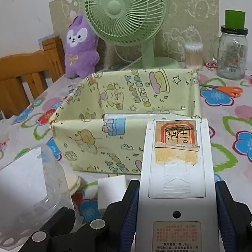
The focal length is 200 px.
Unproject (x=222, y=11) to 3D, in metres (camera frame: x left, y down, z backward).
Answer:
(-0.270, -0.357, -0.489)

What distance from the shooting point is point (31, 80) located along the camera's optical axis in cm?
82.5

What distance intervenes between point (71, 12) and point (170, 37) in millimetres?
374

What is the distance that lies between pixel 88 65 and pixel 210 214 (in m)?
0.61

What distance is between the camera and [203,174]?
105mm

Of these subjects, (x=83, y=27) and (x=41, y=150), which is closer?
(x=41, y=150)

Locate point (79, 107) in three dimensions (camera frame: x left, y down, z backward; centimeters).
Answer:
(7.8, -3.1, -32.9)

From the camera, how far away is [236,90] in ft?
1.38

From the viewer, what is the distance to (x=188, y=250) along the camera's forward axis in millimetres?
80

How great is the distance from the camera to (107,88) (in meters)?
0.37

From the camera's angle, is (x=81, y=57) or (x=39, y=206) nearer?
(x=39, y=206)

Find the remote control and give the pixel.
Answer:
(176, 205)

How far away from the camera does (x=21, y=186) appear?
0.12 m

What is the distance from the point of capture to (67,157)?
0.29 m

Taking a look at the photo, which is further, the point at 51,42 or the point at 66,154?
the point at 51,42

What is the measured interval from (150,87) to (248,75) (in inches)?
13.10

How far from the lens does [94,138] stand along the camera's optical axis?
244mm

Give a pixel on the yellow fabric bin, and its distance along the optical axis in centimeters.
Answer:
[127, 120], 22.2 centimeters

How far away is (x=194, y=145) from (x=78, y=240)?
0.284 feet
